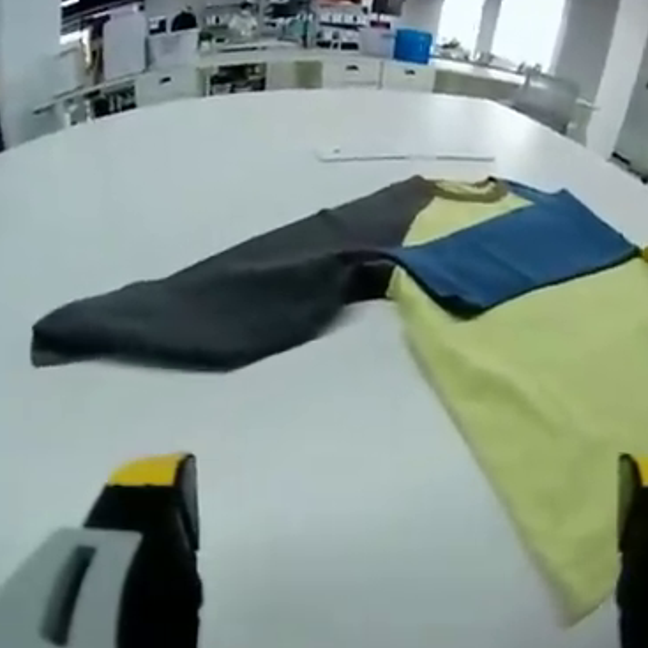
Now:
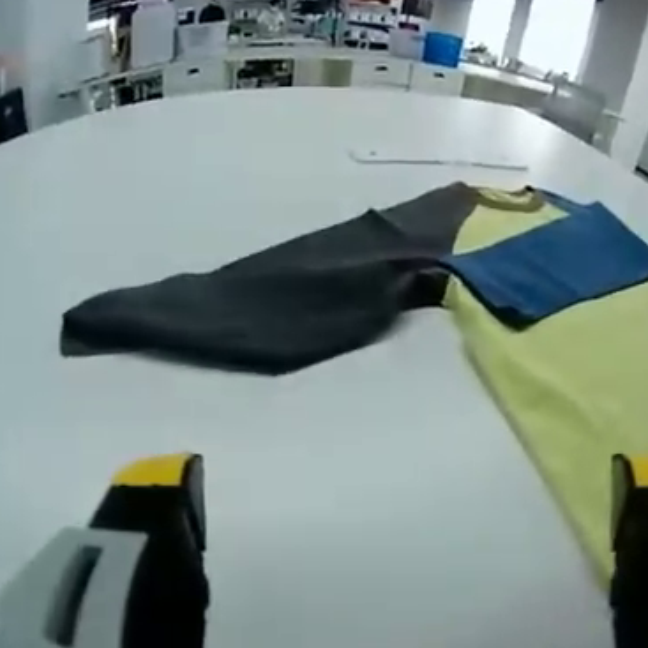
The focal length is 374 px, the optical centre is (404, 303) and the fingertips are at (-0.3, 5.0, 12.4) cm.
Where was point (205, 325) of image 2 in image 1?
[162, 328]
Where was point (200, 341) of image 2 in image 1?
[158, 344]
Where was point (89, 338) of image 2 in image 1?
[58, 347]
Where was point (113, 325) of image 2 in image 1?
[79, 334]
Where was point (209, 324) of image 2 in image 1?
[165, 327]
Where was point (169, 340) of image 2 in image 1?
[130, 344]
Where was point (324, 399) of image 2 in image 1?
[270, 394]
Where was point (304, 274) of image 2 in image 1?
[254, 273]
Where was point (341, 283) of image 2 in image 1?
[289, 279]
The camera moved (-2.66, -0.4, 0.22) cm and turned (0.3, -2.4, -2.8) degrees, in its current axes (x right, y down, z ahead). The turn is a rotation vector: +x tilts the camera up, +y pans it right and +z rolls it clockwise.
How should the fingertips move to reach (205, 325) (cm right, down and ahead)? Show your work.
Match in image 1: (162, 328)
Lens distortion: too large to triangulate
Estimated depth ≈ 21.5 cm
Right of the camera ≈ -12.8 cm
Down from the camera ≈ 1.5 cm
Offset = (right, down, depth) - fingertips = (-12.8, 1.5, 21.5) - (-0.3, 5.0, 12.4) = (-12.5, -3.5, 9.1) cm
Is that point where the fingertips would close? no
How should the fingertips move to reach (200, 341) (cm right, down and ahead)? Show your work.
Match in image 1: (158, 344)
Lens distortion: too large to triangulate
Estimated depth ≈ 20.4 cm
Right of the camera ≈ -12.6 cm
Down from the camera ≈ 2.4 cm
Offset = (right, down, depth) - fingertips = (-12.6, 2.4, 20.4) - (-0.3, 5.0, 12.4) = (-12.3, -2.6, 8.0) cm
Is that point where the fingertips would close? no
